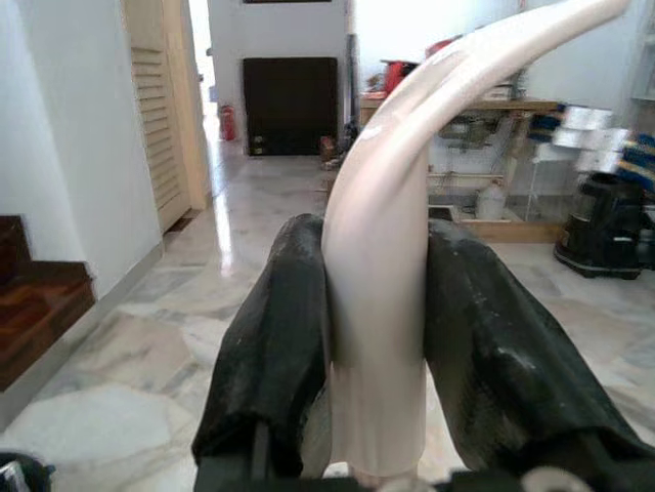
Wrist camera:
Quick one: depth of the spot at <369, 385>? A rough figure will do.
81 mm

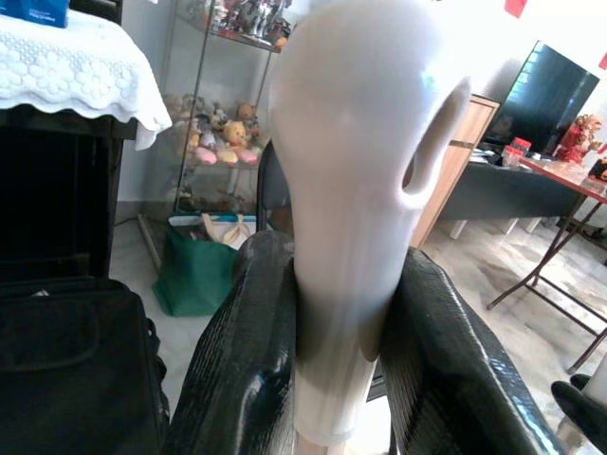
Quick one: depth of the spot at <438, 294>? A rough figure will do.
67 mm

